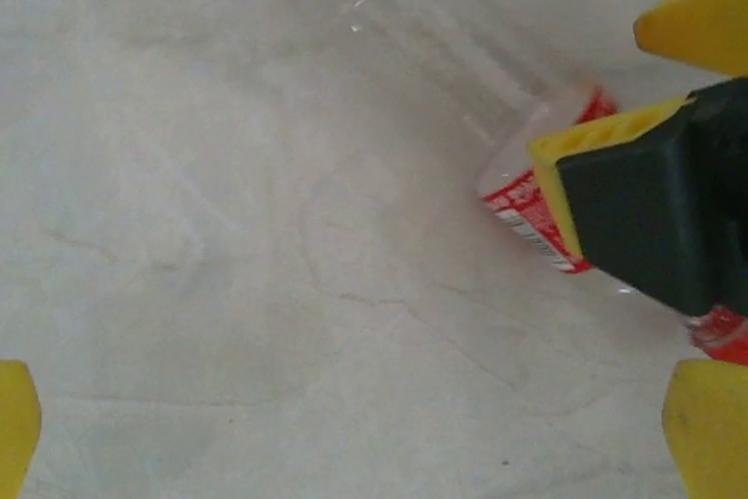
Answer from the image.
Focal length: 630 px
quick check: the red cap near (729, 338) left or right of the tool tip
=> right
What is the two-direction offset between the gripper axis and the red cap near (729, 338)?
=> right: 14.9 cm, down: 9.7 cm
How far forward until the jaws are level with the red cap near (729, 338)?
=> approx. 11.8 cm
